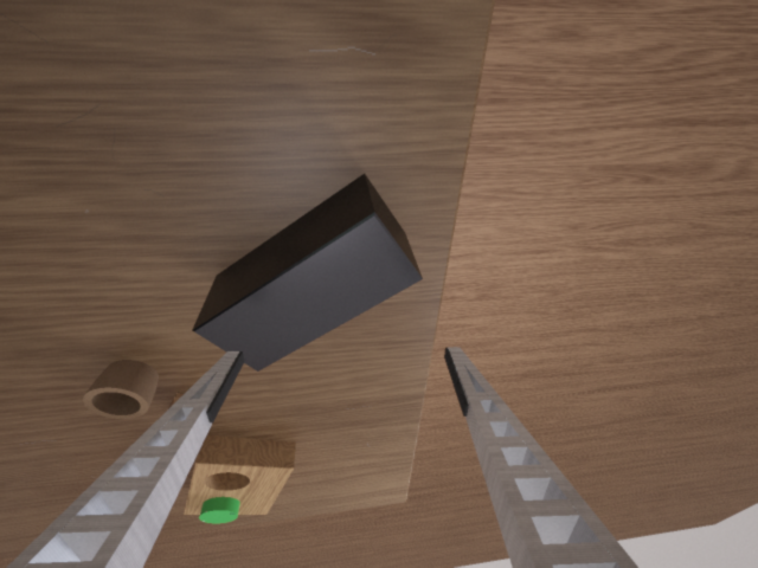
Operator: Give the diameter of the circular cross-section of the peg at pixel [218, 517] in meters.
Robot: 0.031
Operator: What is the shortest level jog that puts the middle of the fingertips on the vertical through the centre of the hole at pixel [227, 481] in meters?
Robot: 0.222
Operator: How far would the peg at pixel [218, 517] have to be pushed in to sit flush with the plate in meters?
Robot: 0.010
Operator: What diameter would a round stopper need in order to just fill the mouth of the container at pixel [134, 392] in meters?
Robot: 0.024
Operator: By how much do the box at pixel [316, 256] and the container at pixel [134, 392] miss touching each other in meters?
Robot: 0.084
